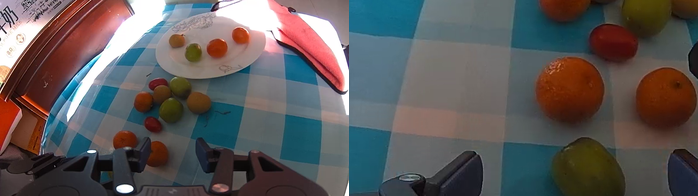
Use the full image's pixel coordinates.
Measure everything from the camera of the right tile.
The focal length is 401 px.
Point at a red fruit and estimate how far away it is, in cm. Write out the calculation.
Position in the image: (613, 42)
Endpoints: (588, 43), (638, 43)
Apparent span = 638 - 588 = 50 px
Actual span ~ 2.8 cm
Distance from the camera = focal length * actual span / apparent span = 401 * 2.8 / 50 = 22.5 cm
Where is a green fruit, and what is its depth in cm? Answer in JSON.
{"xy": [587, 174], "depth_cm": 15.8}
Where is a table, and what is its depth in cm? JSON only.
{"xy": [389, 34], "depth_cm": 21.5}
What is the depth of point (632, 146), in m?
0.204
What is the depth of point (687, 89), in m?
0.201
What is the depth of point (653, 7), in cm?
23.4
